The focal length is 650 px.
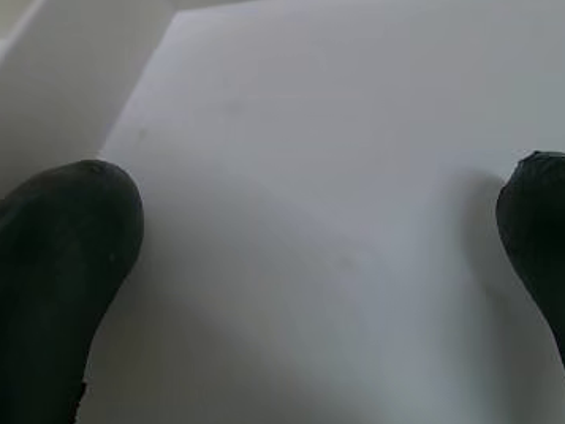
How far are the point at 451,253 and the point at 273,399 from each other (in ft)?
0.122

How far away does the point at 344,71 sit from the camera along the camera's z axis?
0.123m

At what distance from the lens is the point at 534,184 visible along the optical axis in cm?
9.1

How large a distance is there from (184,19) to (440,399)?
3.31 inches

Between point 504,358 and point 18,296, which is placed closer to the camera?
point 18,296

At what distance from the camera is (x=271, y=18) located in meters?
0.126

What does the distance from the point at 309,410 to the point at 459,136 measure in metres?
0.054

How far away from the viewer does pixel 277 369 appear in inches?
4.01

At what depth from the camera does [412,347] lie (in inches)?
4.07

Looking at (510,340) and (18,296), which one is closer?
(18,296)

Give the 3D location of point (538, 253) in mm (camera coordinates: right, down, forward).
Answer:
(35, 6, 90)

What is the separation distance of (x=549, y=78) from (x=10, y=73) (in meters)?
0.096

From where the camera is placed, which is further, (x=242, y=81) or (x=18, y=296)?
(x=242, y=81)

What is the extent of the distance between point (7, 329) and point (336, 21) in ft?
0.286

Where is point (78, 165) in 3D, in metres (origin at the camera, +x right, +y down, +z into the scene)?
(-0.028, -0.006, 0.088)

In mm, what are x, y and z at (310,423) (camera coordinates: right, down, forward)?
(4, 31, 99)

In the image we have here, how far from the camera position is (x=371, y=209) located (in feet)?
0.363

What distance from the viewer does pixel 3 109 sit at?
90 millimetres

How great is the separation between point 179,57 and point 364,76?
3.6 centimetres

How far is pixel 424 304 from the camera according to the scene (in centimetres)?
10.6

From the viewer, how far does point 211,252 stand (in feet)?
0.356
